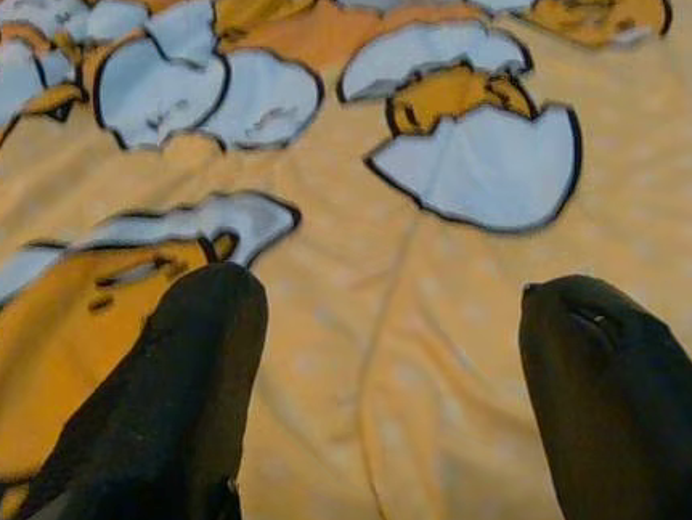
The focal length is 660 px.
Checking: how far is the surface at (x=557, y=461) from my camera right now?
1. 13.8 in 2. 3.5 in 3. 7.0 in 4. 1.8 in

2

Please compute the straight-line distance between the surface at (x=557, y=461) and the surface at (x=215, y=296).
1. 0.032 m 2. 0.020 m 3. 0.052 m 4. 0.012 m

3

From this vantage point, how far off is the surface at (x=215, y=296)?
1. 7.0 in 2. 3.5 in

2

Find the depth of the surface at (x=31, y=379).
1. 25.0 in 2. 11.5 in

2

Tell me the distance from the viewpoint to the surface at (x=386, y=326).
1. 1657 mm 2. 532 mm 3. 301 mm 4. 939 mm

3

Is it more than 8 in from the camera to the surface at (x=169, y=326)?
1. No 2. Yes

1

